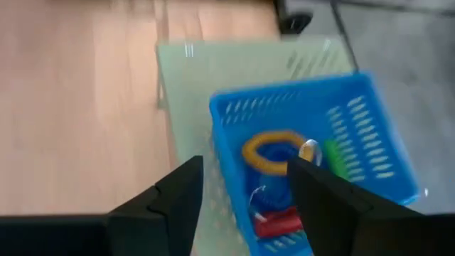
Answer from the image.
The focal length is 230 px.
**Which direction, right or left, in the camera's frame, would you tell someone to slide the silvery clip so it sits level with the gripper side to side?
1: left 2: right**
1: left

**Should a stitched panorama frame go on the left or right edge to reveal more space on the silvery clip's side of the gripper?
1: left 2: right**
2: right

